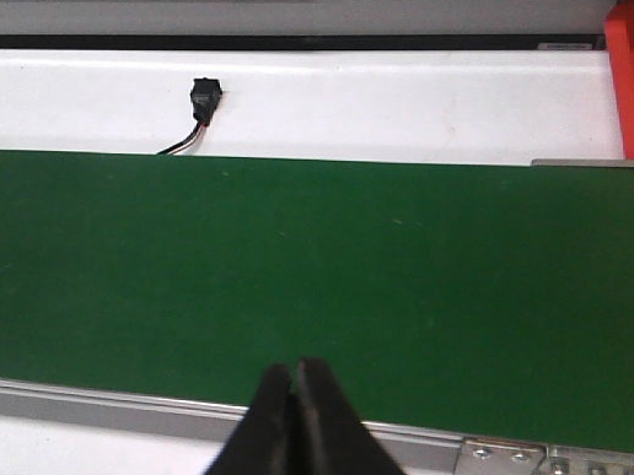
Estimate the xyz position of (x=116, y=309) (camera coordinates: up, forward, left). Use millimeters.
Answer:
(-38, 312, 105)

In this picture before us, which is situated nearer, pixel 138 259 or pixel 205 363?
pixel 205 363

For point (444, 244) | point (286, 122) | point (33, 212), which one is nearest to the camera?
point (444, 244)

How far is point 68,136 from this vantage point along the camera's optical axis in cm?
48.5

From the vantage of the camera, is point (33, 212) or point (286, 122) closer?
point (33, 212)

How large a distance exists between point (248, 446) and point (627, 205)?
0.944ft

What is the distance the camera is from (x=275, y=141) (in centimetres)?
45.8

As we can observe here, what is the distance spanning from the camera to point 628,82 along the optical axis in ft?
1.357

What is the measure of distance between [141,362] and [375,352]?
0.374 feet

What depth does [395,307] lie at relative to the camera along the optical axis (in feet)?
0.973

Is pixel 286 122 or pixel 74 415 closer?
pixel 74 415

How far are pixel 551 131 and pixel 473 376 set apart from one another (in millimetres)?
229

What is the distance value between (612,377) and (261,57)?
368mm

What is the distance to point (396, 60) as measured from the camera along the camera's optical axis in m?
0.492

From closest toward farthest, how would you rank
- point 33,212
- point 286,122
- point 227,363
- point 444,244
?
1. point 227,363
2. point 444,244
3. point 33,212
4. point 286,122

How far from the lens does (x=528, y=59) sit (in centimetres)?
47.7

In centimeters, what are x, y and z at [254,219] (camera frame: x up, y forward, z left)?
(1.0, 33.4, 3.4)

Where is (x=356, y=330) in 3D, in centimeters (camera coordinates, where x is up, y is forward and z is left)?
(-4.5, 29.2, -1.9)

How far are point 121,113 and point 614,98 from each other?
375 millimetres

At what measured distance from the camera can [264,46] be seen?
0.520 metres

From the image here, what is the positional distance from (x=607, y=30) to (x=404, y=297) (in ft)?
0.925

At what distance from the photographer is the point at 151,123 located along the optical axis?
0.483 metres

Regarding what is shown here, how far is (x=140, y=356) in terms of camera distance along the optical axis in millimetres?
296
